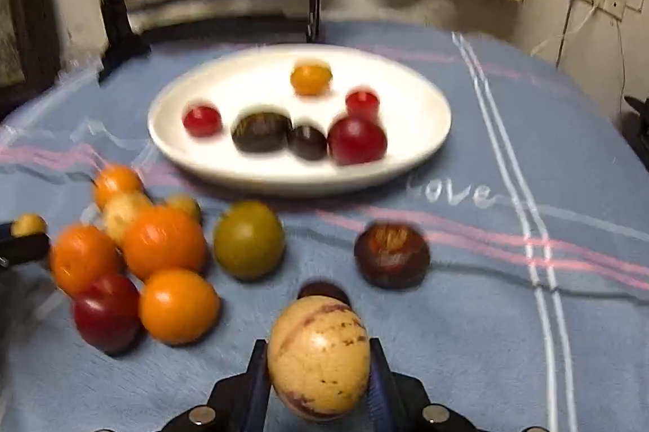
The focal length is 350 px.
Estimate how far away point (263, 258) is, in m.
0.171
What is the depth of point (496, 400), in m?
0.139
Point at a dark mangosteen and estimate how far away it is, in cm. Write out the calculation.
Pixel: (390, 253)
Edges: (354, 255), (430, 255)
Span in the image = 430 - 354 = 76 px
Physical span ≈ 4.0 cm
Distance from the camera = focal length * physical span / span in the image = 350 * 4.0 / 76 = 18.4 cm
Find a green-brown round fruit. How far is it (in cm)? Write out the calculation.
Pixel: (248, 239)
Edges: (249, 201), (249, 281)
Span in the image = 281 - 201 = 80 px
Physical span ≈ 4.1 cm
Distance from the camera = focal length * physical span / span in the image = 350 * 4.1 / 80 = 17.9 cm
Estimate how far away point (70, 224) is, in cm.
21.2
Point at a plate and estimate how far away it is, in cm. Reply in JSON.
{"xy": [409, 85], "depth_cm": 29.8}
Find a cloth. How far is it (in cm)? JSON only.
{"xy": [605, 345], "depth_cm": 14.6}
